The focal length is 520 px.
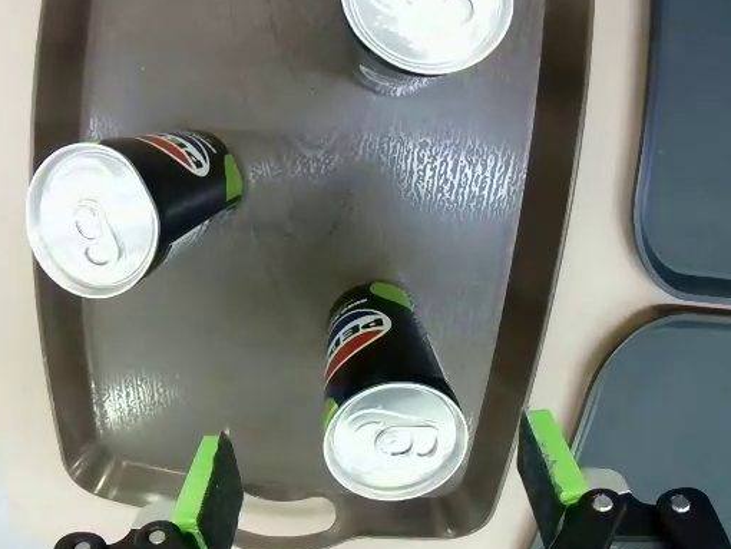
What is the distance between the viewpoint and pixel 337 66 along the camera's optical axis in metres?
0.249

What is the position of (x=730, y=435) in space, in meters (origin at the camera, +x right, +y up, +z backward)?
(0.294, -0.128, -0.332)

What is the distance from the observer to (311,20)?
24.2cm

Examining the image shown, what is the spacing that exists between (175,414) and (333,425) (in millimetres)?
177

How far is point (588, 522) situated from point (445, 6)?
0.140m

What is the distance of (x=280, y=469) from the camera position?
1.044 feet

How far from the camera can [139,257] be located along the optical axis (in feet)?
0.514

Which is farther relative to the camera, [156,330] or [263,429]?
[263,429]

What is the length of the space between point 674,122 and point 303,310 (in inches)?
9.64

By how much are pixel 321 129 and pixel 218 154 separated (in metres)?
0.058

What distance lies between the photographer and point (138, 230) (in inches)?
6.05

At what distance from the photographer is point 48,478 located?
1.072ft

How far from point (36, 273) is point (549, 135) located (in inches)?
11.50

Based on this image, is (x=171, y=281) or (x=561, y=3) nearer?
(x=561, y=3)

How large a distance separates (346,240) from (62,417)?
215 mm

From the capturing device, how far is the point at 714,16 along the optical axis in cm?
24.1

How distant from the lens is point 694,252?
0.285 metres

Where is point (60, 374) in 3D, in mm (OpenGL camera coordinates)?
(-188, -62, -280)

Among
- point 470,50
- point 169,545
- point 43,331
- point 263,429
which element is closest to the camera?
point 169,545

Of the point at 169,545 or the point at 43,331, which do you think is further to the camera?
the point at 43,331

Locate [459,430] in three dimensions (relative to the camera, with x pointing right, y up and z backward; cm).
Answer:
(3.3, -5.5, -17.5)

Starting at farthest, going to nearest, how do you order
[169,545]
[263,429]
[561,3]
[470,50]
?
[263,429] > [561,3] > [470,50] > [169,545]

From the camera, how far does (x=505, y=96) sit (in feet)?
0.840
